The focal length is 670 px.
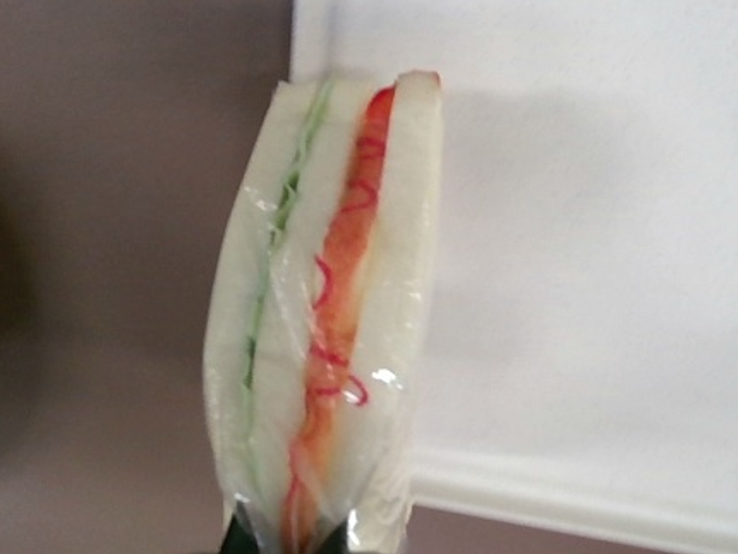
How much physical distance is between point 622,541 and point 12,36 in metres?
0.339

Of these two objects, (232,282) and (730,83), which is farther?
(730,83)

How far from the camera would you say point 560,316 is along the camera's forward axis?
0.266 metres

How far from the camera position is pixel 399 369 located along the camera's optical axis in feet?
0.467

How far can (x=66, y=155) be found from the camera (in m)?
0.269

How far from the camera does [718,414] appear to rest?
27.5 centimetres

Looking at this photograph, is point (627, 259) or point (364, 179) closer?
point (364, 179)

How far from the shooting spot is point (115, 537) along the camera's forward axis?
36.4cm

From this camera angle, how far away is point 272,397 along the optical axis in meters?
0.139

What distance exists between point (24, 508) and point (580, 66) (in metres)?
0.359

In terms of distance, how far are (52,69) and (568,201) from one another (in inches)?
7.88

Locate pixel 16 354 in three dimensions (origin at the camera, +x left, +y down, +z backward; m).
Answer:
(0.169, 0.037, -0.316)

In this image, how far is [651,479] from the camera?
293mm

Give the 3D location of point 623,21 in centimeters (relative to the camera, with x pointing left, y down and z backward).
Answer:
(-8.3, -8.3, -21.9)

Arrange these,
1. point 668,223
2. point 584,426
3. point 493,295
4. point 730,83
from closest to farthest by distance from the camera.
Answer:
point 730,83 < point 668,223 < point 493,295 < point 584,426

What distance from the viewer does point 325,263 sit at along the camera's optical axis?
146 mm

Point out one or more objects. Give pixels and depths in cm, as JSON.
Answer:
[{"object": "cream tray", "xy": [641, 232], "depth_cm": 24.7}, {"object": "sandwich", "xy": [335, 282], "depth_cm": 14.4}]

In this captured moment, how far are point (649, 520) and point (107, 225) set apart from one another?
0.277 metres
